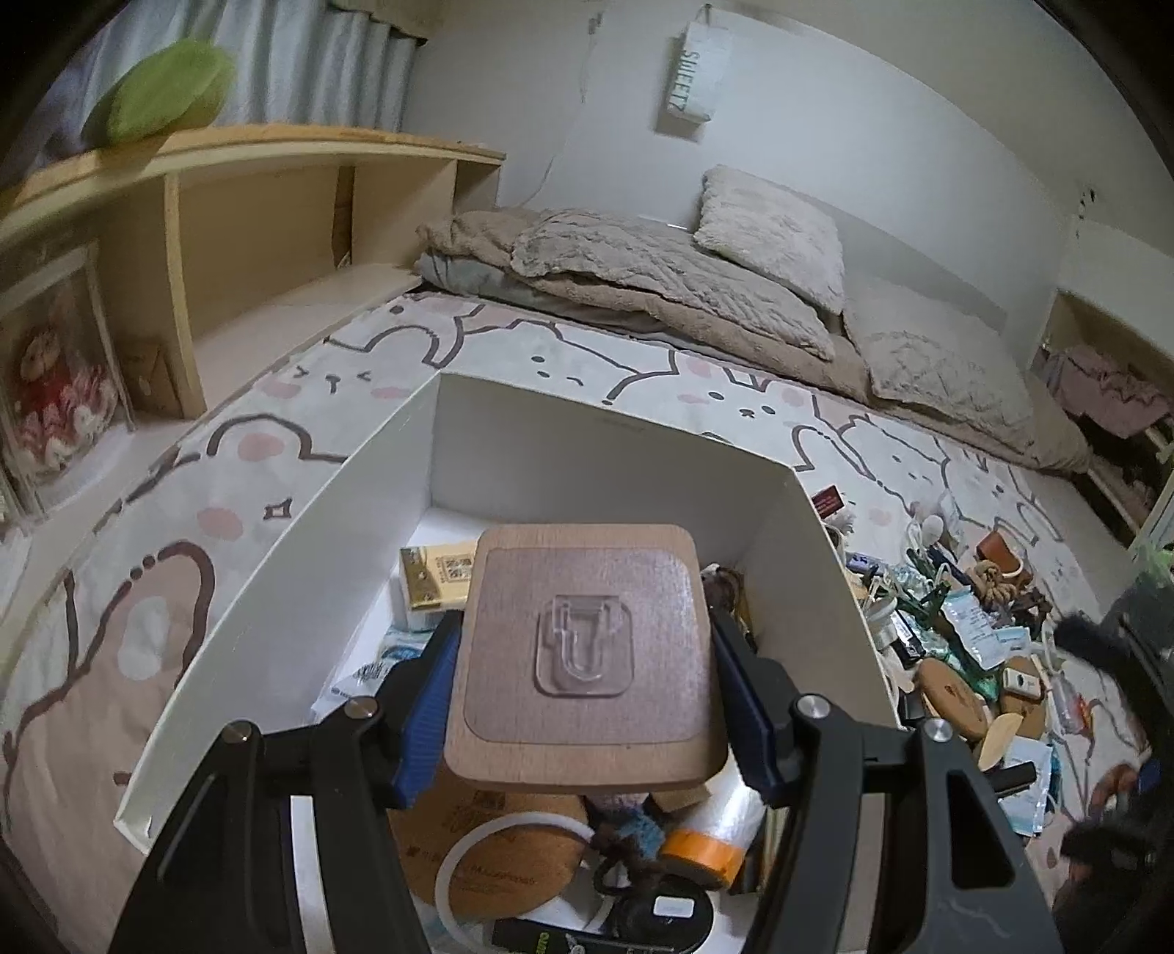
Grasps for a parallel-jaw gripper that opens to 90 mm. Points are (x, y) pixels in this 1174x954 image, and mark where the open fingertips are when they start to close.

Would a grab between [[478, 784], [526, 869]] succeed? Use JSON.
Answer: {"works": true}

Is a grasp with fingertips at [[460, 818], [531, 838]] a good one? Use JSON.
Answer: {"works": false, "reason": "slips"}

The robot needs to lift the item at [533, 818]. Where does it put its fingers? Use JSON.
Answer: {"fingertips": [[487, 798], [516, 854]]}

